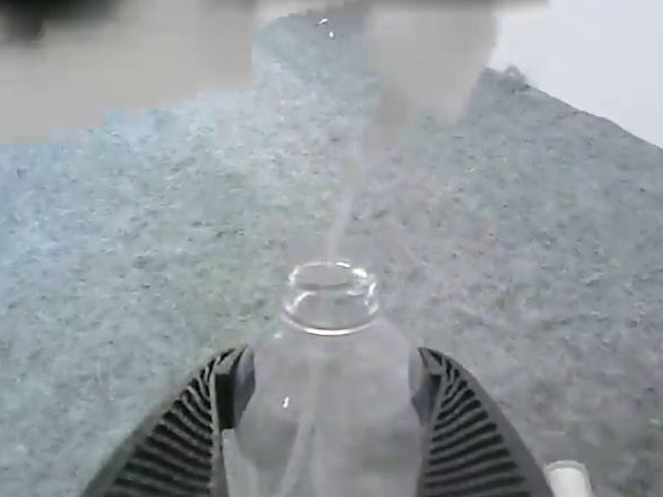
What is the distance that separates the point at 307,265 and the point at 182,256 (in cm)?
7.2

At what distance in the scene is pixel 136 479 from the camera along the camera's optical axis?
0.082 m

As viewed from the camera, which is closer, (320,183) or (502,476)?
(502,476)

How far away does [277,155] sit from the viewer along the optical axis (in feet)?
1.192

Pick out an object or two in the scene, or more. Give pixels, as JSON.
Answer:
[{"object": "clear bottle", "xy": [321, 450]}]

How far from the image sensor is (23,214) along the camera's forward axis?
0.326 m

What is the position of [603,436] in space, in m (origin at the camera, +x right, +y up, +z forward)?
(0.122, -0.085, 0.228)

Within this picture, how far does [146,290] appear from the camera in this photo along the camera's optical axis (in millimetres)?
281

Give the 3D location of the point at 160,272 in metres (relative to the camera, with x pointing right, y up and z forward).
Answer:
(-0.094, -0.013, 0.290)

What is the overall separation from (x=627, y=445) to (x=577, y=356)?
46mm

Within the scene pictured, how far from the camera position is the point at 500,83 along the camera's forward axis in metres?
0.435

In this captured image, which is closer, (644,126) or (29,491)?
(29,491)

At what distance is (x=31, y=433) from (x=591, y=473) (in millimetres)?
242

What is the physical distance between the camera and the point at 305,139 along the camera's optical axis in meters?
0.378

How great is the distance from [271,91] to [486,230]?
21.6 centimetres

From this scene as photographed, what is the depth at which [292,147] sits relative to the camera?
370mm

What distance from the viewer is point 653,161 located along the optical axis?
1.177 ft

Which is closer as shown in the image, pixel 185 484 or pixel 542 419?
pixel 185 484
